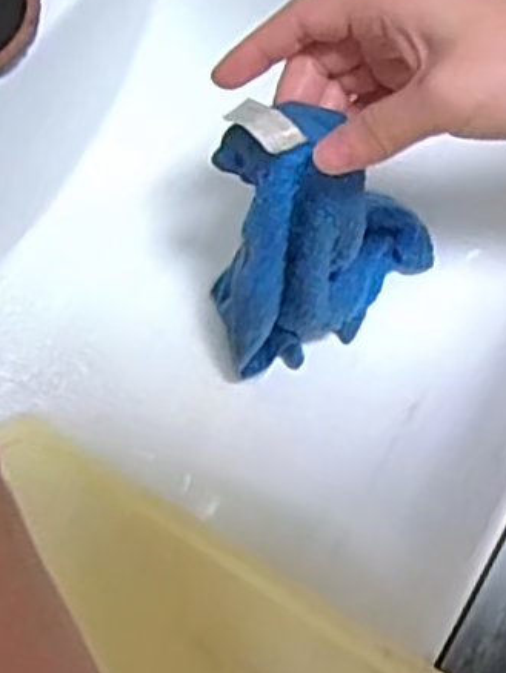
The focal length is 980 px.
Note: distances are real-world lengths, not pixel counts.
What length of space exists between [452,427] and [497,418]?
0.86 inches

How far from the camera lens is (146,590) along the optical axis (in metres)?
0.415

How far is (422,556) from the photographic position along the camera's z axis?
1.433ft

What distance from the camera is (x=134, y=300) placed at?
54.1 cm

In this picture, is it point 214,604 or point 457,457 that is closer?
point 214,604

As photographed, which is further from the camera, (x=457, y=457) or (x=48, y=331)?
(x=48, y=331)

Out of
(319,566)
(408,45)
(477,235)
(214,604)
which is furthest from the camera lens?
(477,235)

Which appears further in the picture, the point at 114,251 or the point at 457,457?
the point at 114,251

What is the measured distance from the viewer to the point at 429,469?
1.516ft

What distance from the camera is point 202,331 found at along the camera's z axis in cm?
53.5

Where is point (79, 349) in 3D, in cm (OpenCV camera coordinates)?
(-9.3, 0.7, 53.1)

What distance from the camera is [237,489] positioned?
483 millimetres

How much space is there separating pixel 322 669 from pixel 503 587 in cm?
12.3

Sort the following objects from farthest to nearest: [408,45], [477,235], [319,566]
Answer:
[477,235] > [319,566] > [408,45]

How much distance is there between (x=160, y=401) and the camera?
1.706 feet

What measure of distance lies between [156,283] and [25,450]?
0.115 metres

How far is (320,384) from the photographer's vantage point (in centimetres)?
50.6

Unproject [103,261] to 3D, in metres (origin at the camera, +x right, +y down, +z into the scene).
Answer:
(-0.083, -0.041, 0.544)

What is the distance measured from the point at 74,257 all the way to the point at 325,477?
0.608 feet

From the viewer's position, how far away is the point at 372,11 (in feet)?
1.087

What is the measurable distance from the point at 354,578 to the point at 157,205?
0.757 ft

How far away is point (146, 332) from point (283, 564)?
0.152 meters

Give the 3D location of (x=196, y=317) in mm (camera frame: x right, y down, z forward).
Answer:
(-31, -11, 538)
